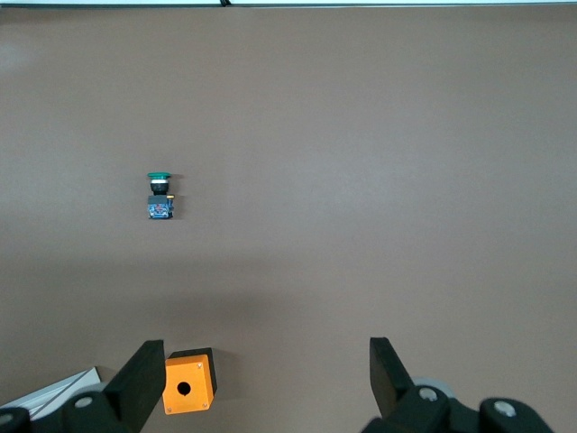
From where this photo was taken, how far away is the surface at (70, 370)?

The camera is 24.6 in from the surface at (70, 370).

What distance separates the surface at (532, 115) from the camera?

I'd estimate 23.7 in.

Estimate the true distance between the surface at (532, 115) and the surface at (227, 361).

roughly 27.2 in

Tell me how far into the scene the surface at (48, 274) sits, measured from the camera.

Roughly 24.5 in from the viewpoint.

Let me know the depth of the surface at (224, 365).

It's 24.5 in away.

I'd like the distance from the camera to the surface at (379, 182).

I'd estimate 24.0 in.

